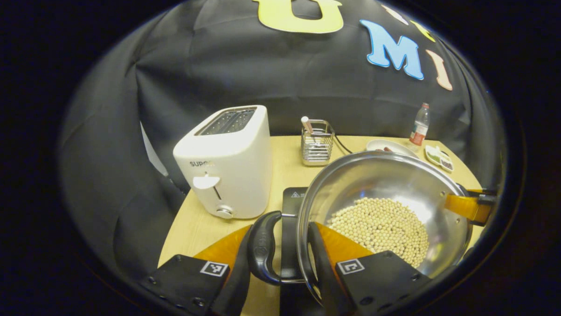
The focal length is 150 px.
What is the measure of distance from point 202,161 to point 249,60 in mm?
413

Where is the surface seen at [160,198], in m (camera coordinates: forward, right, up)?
(0.378, -0.425, -0.160)

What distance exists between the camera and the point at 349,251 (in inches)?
2.89

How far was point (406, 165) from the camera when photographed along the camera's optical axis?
0.190 metres

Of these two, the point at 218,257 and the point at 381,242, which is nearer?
the point at 218,257

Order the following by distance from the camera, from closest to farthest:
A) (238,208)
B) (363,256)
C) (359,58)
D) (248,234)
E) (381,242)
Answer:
(363,256)
(248,234)
(381,242)
(238,208)
(359,58)

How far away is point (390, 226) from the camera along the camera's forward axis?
0.152m

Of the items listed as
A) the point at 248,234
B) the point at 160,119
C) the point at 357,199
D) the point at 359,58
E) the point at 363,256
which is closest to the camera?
the point at 363,256

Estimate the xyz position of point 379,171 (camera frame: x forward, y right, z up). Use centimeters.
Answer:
(20.4, 16.2, -2.3)

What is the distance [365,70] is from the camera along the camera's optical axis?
1.287 ft

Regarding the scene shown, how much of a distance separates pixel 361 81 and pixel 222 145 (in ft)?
1.777

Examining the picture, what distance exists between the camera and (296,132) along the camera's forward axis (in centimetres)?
55.4

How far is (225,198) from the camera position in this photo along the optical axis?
0.712ft

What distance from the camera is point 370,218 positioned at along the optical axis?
6.82 inches

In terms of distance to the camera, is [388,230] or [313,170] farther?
[313,170]

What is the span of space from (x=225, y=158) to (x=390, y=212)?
26.3 cm

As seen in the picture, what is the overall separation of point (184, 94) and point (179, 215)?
0.456 meters

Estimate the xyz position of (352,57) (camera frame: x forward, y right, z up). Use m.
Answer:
(0.365, 0.257, 0.410)

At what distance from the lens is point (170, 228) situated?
0.224 m

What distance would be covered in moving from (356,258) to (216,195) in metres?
0.208

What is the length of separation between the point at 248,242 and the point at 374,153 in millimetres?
219

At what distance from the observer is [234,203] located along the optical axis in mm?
226

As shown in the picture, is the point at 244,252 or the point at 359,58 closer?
the point at 244,252
